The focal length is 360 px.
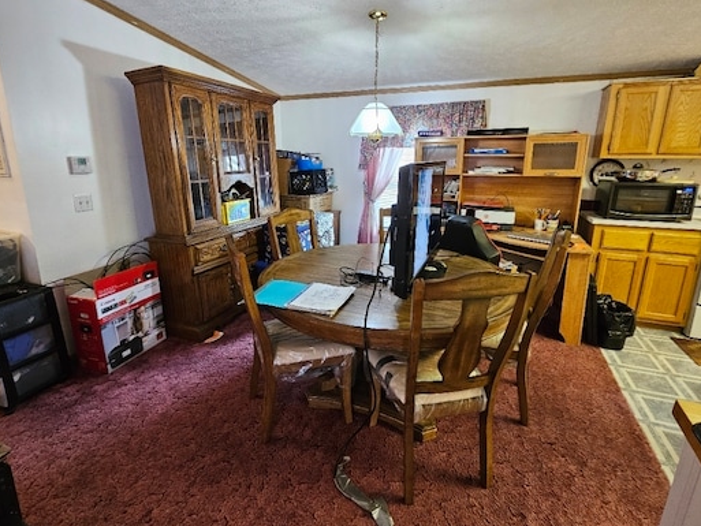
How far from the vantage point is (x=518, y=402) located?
2035mm

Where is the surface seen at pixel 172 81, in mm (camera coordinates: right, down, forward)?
(-1155, -1185, 2311)

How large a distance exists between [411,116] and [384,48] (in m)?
0.90

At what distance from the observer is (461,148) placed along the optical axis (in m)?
3.34

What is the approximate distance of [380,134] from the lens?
2.49 m

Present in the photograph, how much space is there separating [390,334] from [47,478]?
161 centimetres

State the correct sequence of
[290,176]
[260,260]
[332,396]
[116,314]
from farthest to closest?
1. [290,176]
2. [260,260]
3. [116,314]
4. [332,396]

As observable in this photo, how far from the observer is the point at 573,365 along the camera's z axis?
2476 mm

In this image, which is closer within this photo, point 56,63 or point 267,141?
point 56,63

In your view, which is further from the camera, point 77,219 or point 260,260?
point 260,260

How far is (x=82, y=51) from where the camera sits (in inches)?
87.9

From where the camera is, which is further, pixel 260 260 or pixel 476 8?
pixel 260 260

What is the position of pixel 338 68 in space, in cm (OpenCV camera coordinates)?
(-12, -184, 338)

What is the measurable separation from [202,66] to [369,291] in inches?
107

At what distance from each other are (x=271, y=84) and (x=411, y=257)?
3.17 meters

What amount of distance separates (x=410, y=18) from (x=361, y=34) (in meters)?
0.43

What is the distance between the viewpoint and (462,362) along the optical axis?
1.37 metres

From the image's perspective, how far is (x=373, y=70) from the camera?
341 centimetres

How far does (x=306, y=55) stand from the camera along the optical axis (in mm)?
3091

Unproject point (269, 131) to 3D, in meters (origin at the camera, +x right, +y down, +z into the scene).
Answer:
(-0.75, -1.22, 3.33)

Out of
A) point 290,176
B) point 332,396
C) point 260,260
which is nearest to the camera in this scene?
point 332,396

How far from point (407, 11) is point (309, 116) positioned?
2079 mm

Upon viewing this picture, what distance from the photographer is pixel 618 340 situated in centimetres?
266
